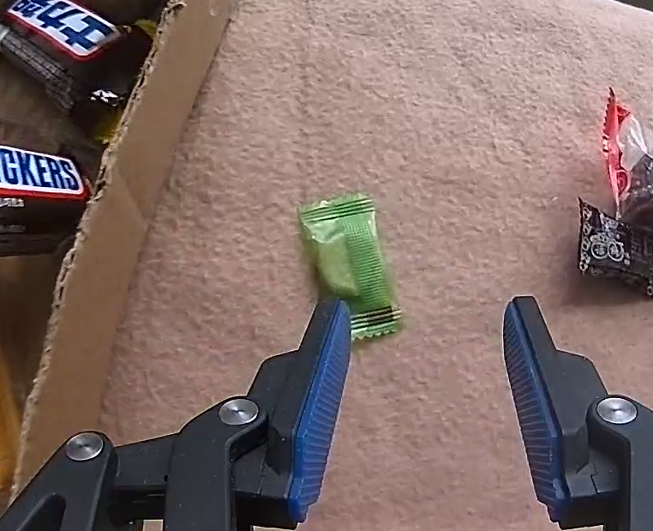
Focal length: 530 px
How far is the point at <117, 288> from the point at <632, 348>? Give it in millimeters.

178 millimeters

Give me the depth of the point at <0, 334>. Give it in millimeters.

142 millimeters

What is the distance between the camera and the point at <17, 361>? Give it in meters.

0.146 meters

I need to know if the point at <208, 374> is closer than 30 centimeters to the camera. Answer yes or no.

yes

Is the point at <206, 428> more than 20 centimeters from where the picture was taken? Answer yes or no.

no

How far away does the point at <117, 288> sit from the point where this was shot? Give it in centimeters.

14.3 centimeters

